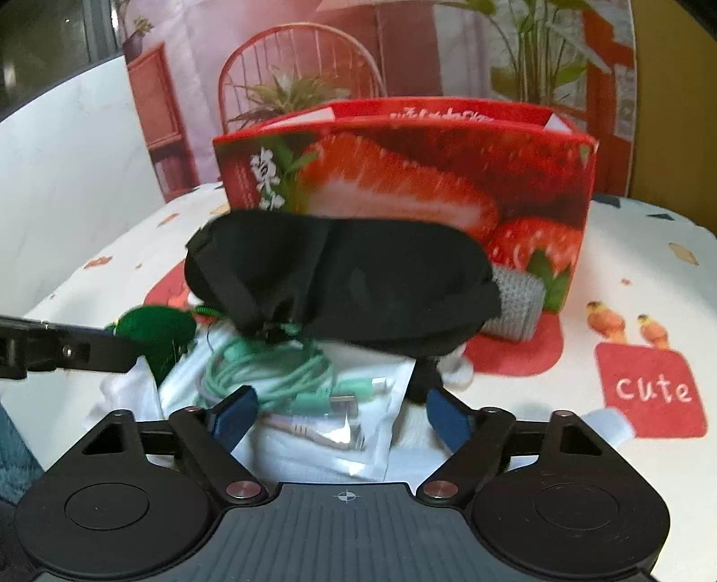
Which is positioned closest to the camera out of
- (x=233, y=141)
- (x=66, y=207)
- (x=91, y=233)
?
(x=233, y=141)

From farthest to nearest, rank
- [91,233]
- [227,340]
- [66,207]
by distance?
1. [91,233]
2. [66,207]
3. [227,340]

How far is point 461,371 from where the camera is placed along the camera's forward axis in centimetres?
18.5

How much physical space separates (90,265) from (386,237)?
1.600ft

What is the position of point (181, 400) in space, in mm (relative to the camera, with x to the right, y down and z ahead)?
(-99, 54, 185)

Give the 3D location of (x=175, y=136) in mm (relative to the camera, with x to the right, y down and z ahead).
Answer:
(-470, -495, 760)

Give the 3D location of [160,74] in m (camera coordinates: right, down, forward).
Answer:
(-0.494, -0.646, 0.632)

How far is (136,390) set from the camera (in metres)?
0.168

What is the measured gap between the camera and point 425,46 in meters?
0.455

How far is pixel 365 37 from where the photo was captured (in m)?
0.476

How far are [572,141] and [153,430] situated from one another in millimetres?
230

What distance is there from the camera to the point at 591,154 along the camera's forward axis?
0.136 metres

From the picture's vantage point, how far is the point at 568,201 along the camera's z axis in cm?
16.1

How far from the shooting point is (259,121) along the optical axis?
2.204 ft

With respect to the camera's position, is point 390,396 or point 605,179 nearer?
point 390,396

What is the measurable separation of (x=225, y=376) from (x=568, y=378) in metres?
0.214

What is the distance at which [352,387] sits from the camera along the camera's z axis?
6.84 inches

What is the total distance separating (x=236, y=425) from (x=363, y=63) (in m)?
0.668

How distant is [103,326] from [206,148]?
0.661 meters

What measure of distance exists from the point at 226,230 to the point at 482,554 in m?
0.260

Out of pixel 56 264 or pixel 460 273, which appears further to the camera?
pixel 56 264

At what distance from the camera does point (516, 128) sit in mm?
151
